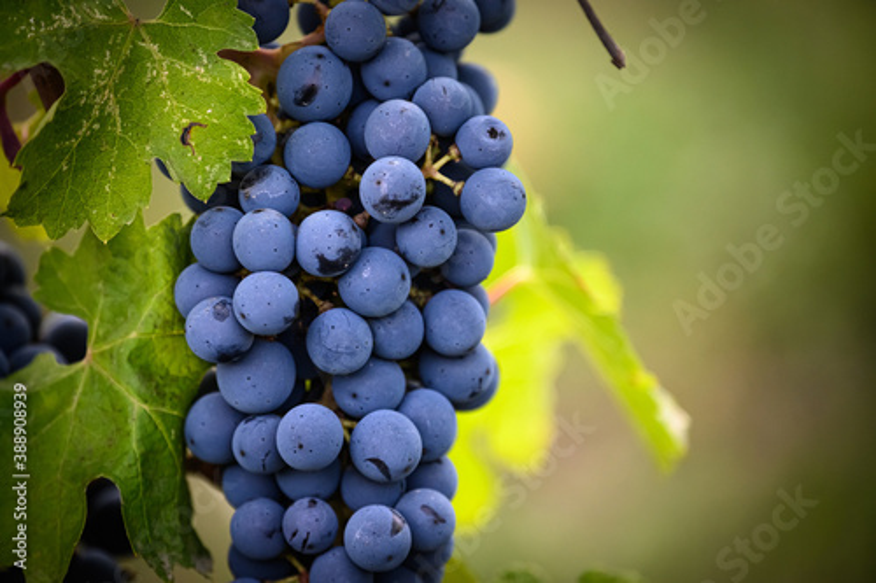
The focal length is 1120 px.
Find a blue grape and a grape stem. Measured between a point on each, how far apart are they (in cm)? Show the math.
Blue grape: pixel (258, 379), depth ~ 18.3 cm
Grape stem: pixel (270, 60), depth ~ 19.5 cm
Difference across the image ~ 5.5 cm
Depth difference = 19.5 - 18.3 = 1.2 cm
Distance = sqrt(difference across the image**2 + depth difference**2) = sqrt(5.5**2 + 1.2**2) = 5.6 cm
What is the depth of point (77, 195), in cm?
18.6
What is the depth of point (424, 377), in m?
0.20
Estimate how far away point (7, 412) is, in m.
0.19
